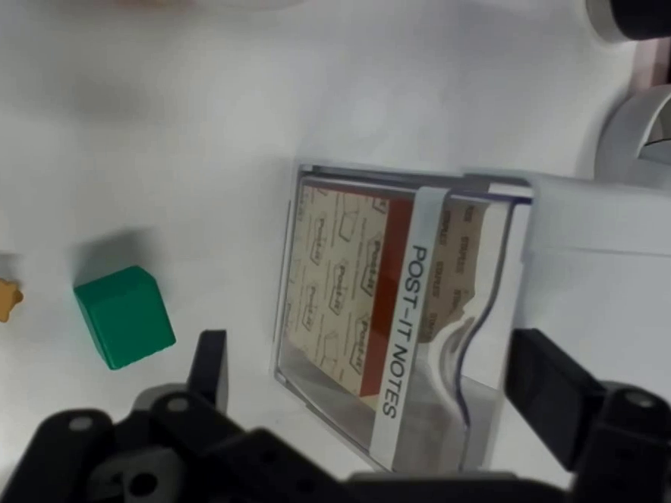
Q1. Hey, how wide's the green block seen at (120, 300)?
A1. Around 3.1 cm.

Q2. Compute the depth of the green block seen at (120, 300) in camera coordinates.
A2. Around 22.2 cm.

